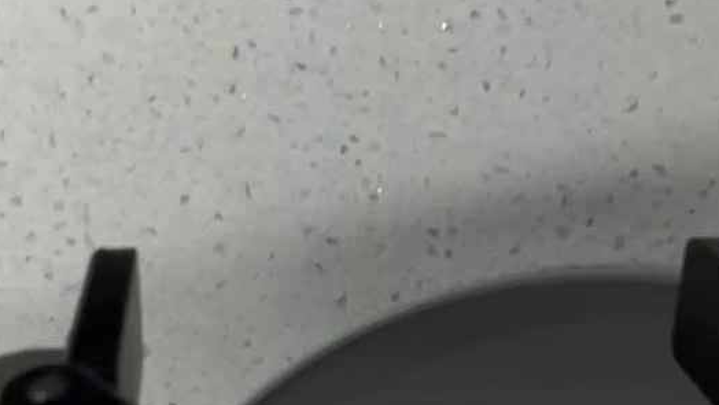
(1) Depth estimate for the grey plate near x=502, y=401, please. (in centimetres)
Solution: 27 cm
(2) How much distance lies between pixel x=227, y=235 and the grey plate near x=502, y=401, point to point, in centimetres?
Solution: 8 cm
(3) What distance is pixel x=168, y=249 from the camera at, in centimetres?
Solution: 26 cm
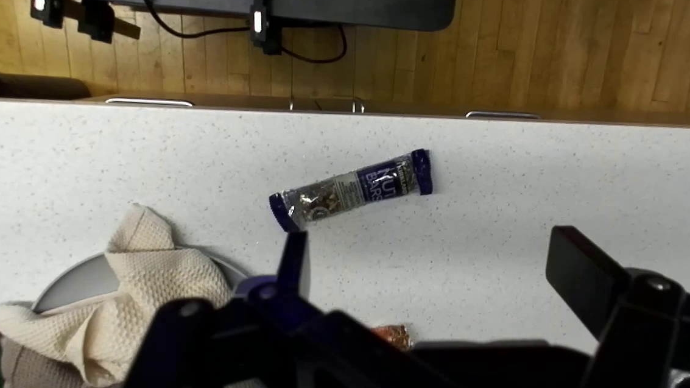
(4) Depth estimate for the plate near x=76, y=283, please. (in centimetres)
Solution: 44 cm
(5) How much distance lies between the plate near x=76, y=283 and the nut bar near x=351, y=190, point to point, in centimetres?
Solution: 29 cm
(6) What distance is the nut bar near x=351, y=190 from the camera at, in centimetres?
Solution: 43 cm
